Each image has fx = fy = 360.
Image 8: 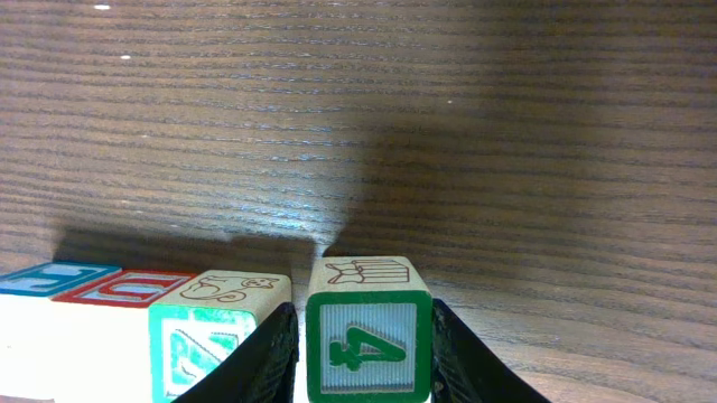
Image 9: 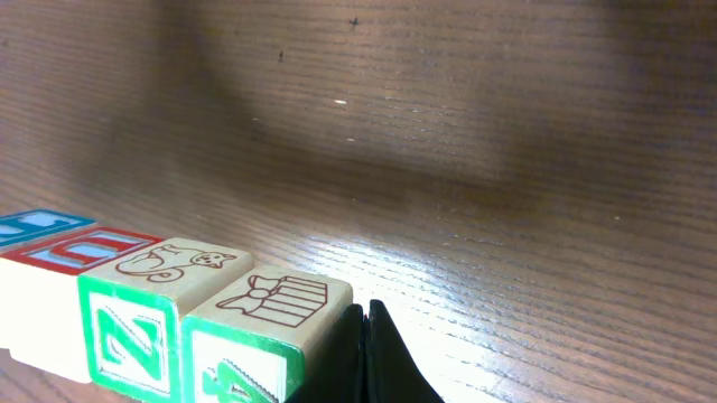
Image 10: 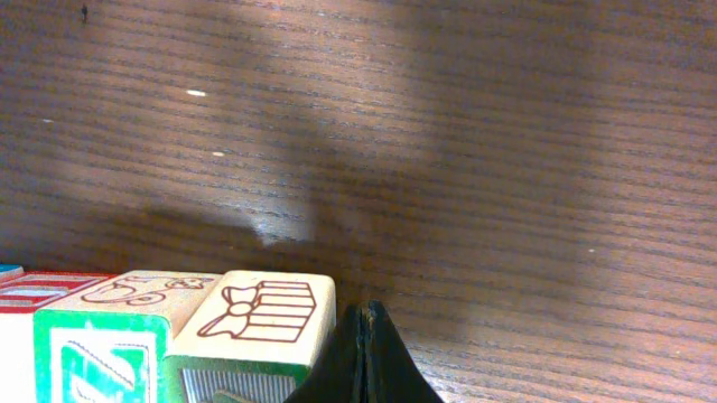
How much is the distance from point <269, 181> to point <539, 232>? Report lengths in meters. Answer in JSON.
{"result_m": 0.075}
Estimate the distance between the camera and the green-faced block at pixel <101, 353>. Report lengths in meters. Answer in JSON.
{"result_m": 0.071}
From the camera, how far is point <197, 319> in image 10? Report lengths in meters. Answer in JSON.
{"result_m": 0.078}
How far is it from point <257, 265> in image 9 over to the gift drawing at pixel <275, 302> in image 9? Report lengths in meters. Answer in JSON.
{"result_m": 0.090}
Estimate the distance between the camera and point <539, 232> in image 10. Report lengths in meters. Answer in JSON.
{"result_m": 0.099}
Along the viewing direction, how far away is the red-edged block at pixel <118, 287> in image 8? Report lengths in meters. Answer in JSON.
{"result_m": 0.109}
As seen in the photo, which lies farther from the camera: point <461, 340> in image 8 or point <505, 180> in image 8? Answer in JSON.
{"result": "point <505, 180> in image 8"}
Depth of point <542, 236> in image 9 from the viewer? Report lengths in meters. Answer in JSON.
{"result_m": 0.138}
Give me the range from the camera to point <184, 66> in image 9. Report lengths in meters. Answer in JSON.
{"result_m": 0.187}
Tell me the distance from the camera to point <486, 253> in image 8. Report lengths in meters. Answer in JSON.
{"result_m": 0.112}
